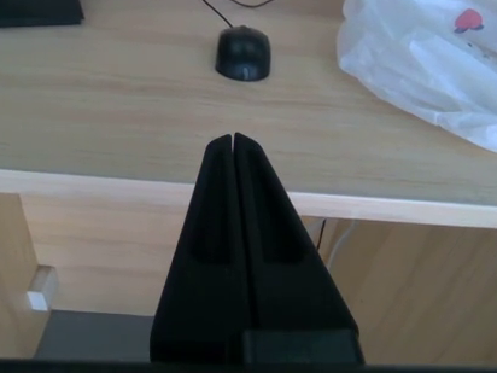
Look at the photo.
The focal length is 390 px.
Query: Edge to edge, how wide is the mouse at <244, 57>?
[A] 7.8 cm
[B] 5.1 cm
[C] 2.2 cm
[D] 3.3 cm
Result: B
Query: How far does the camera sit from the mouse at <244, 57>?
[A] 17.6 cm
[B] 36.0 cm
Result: B
